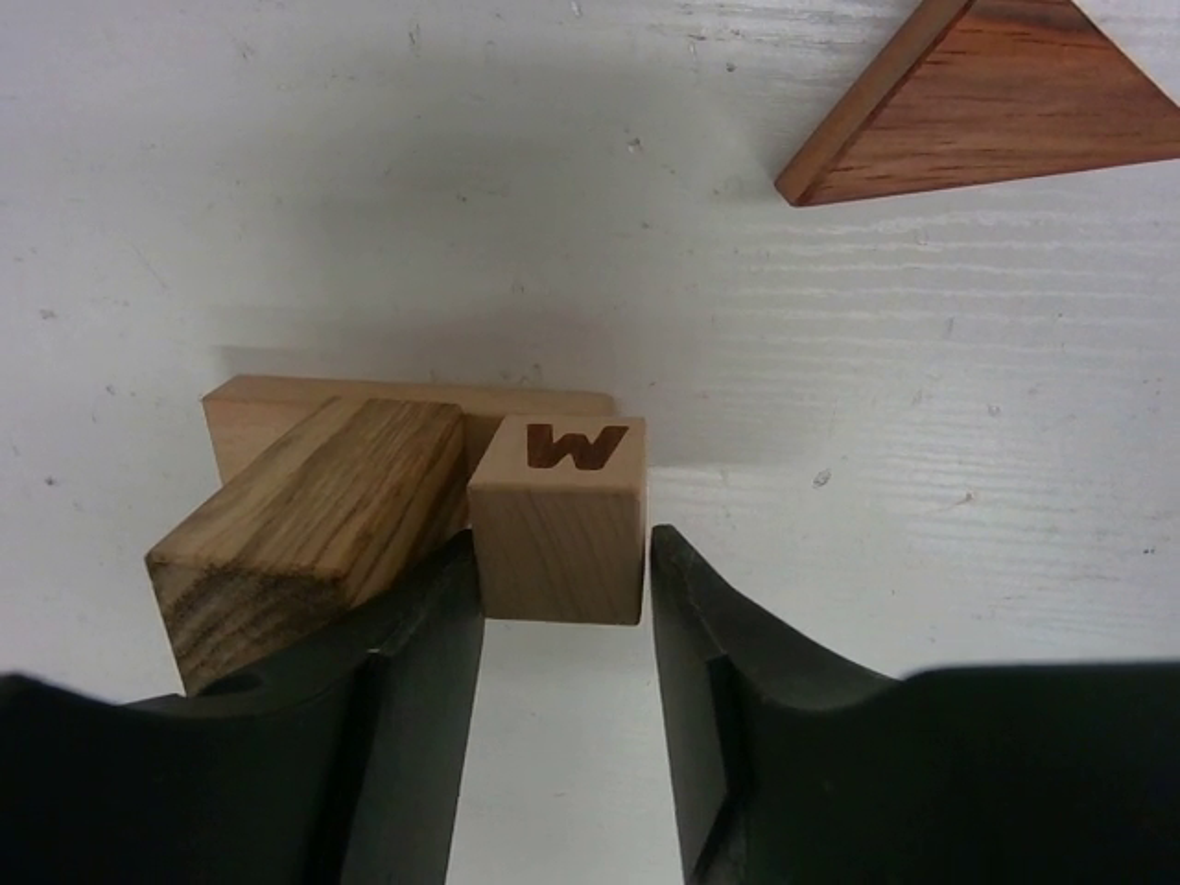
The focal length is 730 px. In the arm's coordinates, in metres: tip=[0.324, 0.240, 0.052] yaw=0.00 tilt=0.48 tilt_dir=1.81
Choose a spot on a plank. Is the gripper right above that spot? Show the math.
Plank: at (308, 533)
Spot straight below the gripper: (568, 542)
Error right in the picture ≈ -0.031 m
Error up in the picture ≈ 0.024 m
Picture right, in the arm's axes = (cos(yaw), sin(yaw)) = (cos(0.00), sin(0.00)) = (1.000, 0.000)
Picture up, in the arm's axes = (-sin(yaw), cos(yaw)) = (0.000, 1.000)
Move = error right * picture right + error up * picture up = -0.031 * (1.000, 0.000) + 0.024 * (0.000, 1.000) = (-0.031, 0.024) m
New position = tip + move = (0.324, 0.240) + (-0.031, 0.024) = (0.293, 0.264) m
Distance to move = sqrt((-0.031)^2 + 0.024^2) = 0.039 m
Lined up (within 0.02 m)? 0.039 >= 0.02, so no
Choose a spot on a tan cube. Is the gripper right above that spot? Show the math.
Tan cube: at (559, 483)
Spot straight below the gripper: (568, 542)
Error right in the picture ≈ 0.002 m
Error up in the picture ≈ 0.022 m
Picture right, in the arm's axes = (cos(yaw), sin(yaw)) = (cos(0.00), sin(0.00)) = (1.000, 0.000)
Picture up, in the arm's axes = (-sin(yaw), cos(yaw)) = (0.000, 1.000)
Move = error right * picture right + error up * picture up = 0.002 * (1.000, 0.000) + 0.022 * (0.000, 1.000) = (0.002, 0.022) m
New position = tip + move = (0.324, 0.240) + (0.002, 0.022) = (0.326, 0.262) m
Distance to move = sqrt(0.002^2 + 0.022^2) = 0.022 m
Lined up (within 0.02 m)? 0.022 >= 0.02, so no
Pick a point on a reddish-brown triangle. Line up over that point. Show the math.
Reddish-brown triangle: at (989, 91)
Spot straight below the gripper: (568, 542)
Error right in the picture ≈ 0.063 m
Error up in the picture ≈ 0.082 m
Picture right, in the arm's axes = (cos(yaw), sin(yaw)) = (cos(0.00), sin(0.00)) = (1.000, 0.000)
Picture up, in the arm's axes = (-sin(yaw), cos(yaw)) = (0.000, 1.000)
Move = error right * picture right + error up * picture up = 0.063 * (1.000, 0.000) + 0.082 * (0.000, 1.000) = (0.063, 0.082) m
New position = tip + move = (0.324, 0.240) + (0.063, 0.082) = (0.387, 0.322) m
Distance to move = sqrt(0.063^2 + 0.082^2) = 0.103 m
Lined up to begin with (within 0.02 m)? 0.103 >= 0.02, so no
